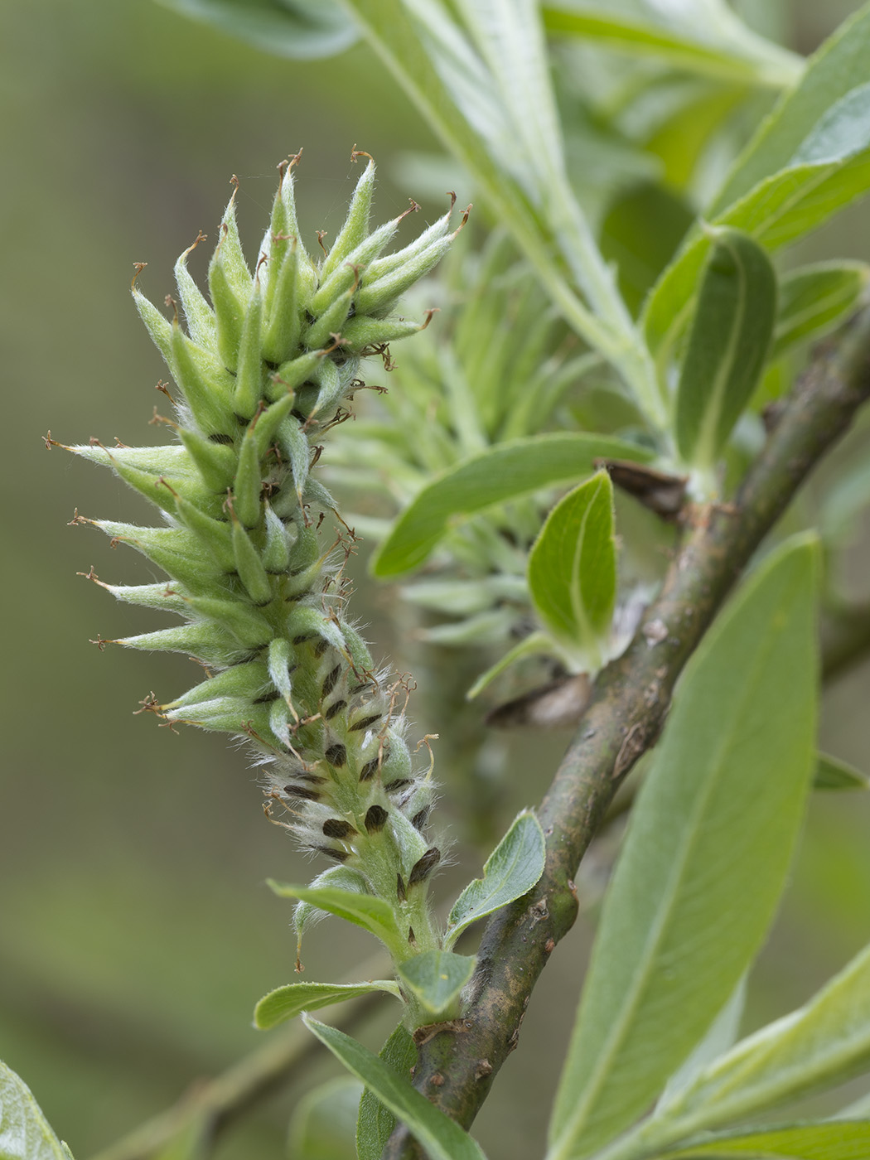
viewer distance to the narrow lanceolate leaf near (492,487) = 8.3 cm
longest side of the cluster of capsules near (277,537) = 2.9 cm
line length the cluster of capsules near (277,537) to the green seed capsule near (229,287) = 1.0 cm
